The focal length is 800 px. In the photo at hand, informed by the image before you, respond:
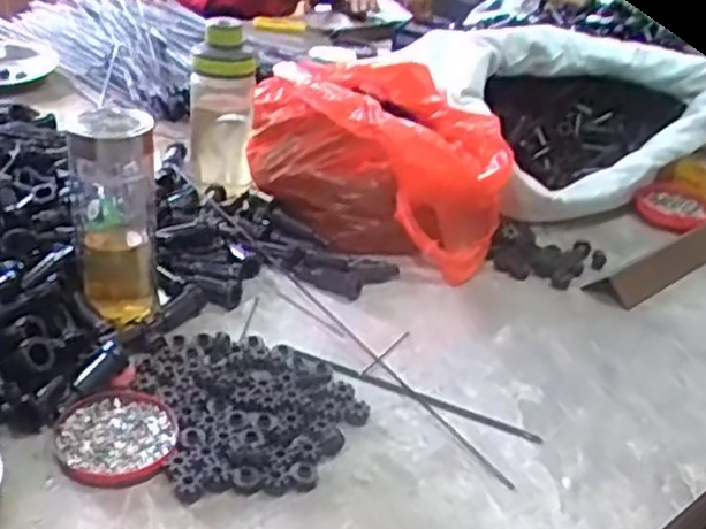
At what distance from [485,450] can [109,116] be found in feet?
1.203

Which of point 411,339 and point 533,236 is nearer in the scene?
point 411,339

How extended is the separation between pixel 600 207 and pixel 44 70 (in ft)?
2.577

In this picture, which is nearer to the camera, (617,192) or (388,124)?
(388,124)

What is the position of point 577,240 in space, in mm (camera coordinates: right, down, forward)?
(240, -25, 874)

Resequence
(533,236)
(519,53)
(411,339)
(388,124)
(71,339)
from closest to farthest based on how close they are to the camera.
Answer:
1. (71,339)
2. (411,339)
3. (388,124)
4. (533,236)
5. (519,53)

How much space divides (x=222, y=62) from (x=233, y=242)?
19.4cm

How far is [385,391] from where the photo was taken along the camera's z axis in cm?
62.0

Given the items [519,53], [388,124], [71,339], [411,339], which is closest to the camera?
[71,339]

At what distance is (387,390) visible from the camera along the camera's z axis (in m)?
0.621

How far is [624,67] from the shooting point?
40.25 inches

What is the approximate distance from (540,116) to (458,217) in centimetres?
26.2

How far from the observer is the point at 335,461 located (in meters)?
0.549

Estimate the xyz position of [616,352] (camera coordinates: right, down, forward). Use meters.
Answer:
(0.227, 0.076, 0.704)

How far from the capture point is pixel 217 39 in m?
0.819

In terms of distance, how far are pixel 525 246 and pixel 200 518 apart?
0.473 metres

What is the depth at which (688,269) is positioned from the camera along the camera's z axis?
2.599ft

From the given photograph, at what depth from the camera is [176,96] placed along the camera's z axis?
1057mm

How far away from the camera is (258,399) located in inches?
22.99

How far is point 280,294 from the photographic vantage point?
728mm

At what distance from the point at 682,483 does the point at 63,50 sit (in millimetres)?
1100

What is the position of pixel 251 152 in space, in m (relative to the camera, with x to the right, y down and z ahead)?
(-0.110, -0.122, 0.869)

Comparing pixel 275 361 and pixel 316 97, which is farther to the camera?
pixel 316 97
